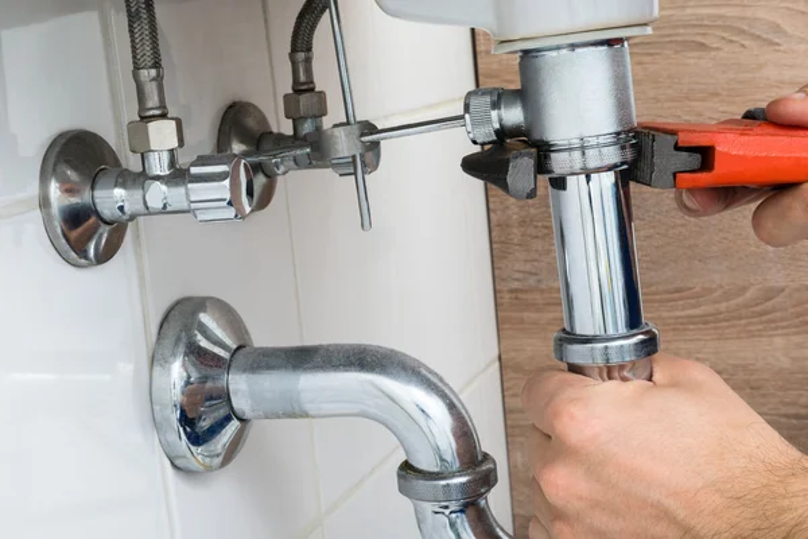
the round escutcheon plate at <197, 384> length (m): 0.075
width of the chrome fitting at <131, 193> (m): 0.045
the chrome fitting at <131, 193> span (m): 0.086
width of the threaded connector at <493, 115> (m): 0.022
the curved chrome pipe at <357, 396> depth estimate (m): 0.725
